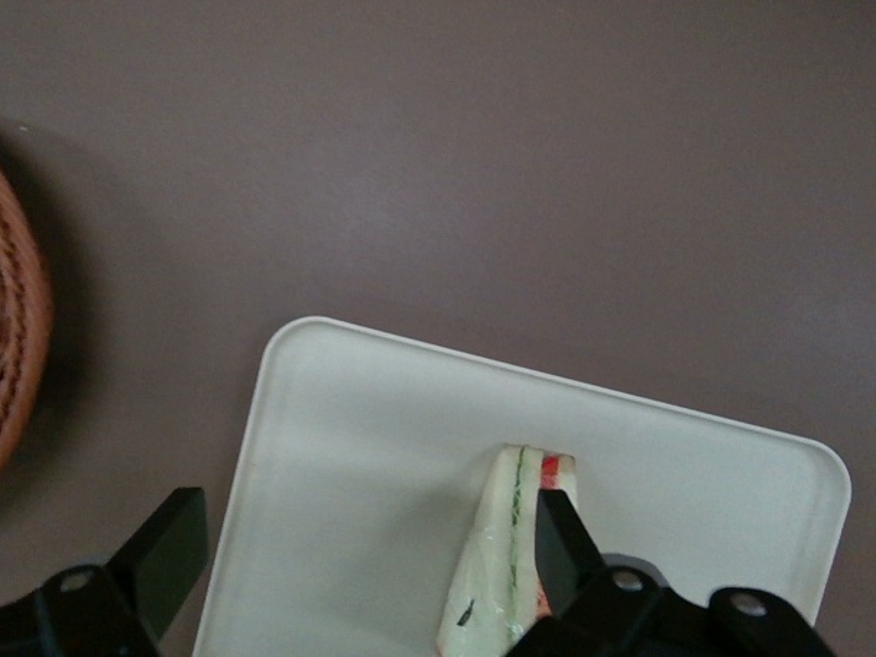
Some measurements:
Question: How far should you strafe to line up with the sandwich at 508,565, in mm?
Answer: 63 mm right, approximately.

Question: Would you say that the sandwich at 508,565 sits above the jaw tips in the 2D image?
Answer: No.

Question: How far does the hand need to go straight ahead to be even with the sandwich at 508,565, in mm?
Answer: Close to 131 mm.

